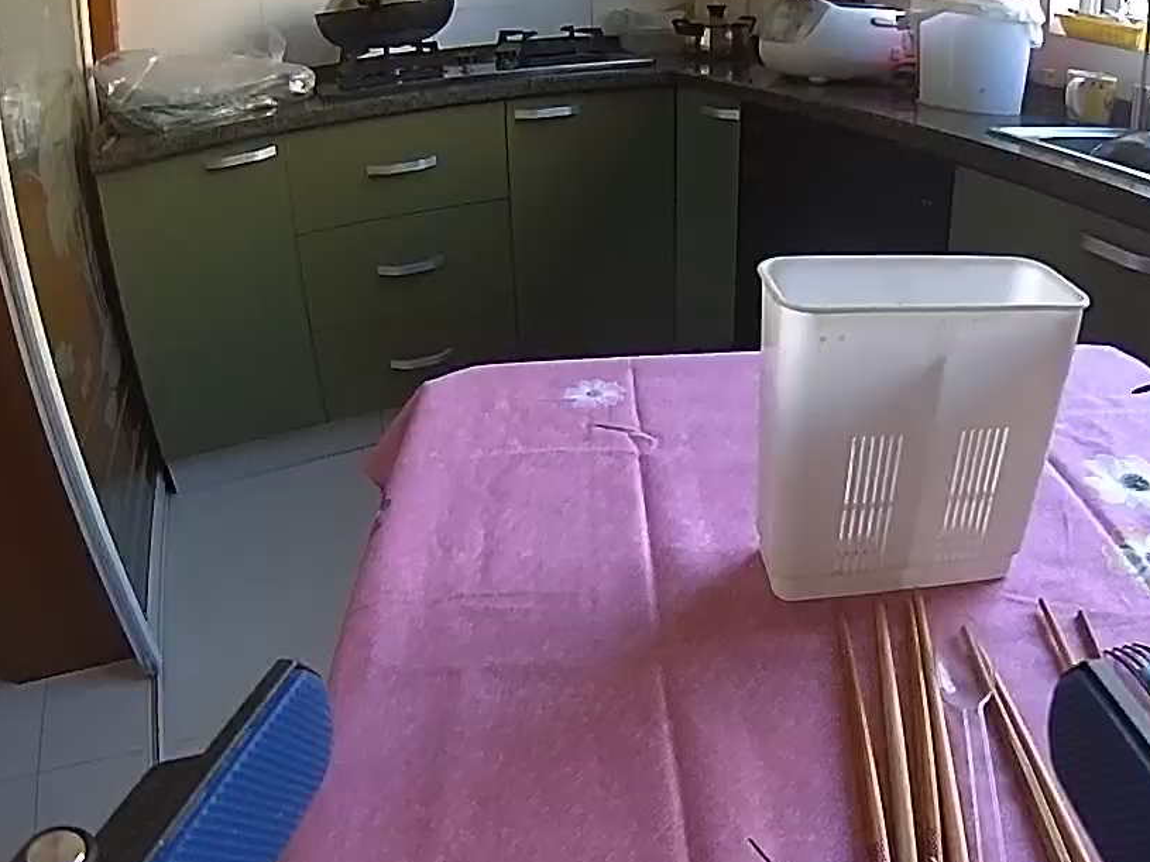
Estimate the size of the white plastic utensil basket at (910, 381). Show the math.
Physical size ≈ 16.3 cm
Edges: (922, 257), (924, 586)
Size in pixels = sqrt((924 - 922)^2 + (586 - 257)^2) = 329 px
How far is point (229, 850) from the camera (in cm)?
8.1
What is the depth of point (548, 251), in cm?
191.7
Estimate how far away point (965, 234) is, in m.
1.20
